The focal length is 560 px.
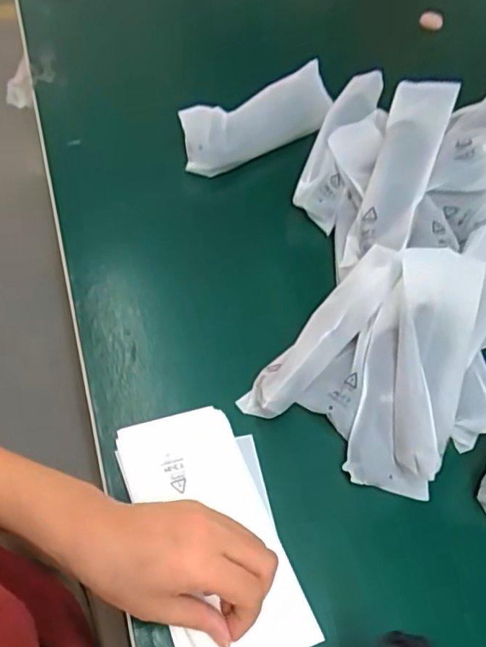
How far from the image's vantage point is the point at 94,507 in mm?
305

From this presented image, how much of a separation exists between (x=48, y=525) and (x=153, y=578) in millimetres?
65

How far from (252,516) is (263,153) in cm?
33.7

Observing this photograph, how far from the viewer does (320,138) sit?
541 millimetres

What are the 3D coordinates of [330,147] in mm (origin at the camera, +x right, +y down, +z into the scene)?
(69, -129, 527)

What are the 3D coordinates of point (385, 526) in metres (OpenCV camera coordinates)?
(0.106, 0.156, 0.402)

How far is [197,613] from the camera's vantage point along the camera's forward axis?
11.89 inches

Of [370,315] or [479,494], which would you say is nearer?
[479,494]

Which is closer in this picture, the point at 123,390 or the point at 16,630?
the point at 16,630

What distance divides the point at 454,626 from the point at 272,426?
19.2cm

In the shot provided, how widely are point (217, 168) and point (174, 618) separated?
1.263 feet

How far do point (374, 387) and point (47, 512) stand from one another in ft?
0.792

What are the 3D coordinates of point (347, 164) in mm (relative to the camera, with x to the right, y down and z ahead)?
(82, -115, 521)

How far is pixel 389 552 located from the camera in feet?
1.298

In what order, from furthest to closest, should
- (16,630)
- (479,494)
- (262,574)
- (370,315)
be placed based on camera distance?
(370,315)
(479,494)
(262,574)
(16,630)

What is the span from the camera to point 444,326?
0.406 metres

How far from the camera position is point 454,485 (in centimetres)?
40.9

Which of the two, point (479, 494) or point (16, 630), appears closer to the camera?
point (16, 630)

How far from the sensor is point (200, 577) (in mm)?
281

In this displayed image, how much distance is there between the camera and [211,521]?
1.000 ft

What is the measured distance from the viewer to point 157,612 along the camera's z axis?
292 mm

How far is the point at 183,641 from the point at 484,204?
39.4 centimetres

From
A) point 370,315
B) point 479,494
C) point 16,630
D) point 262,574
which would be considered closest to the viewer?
point 16,630
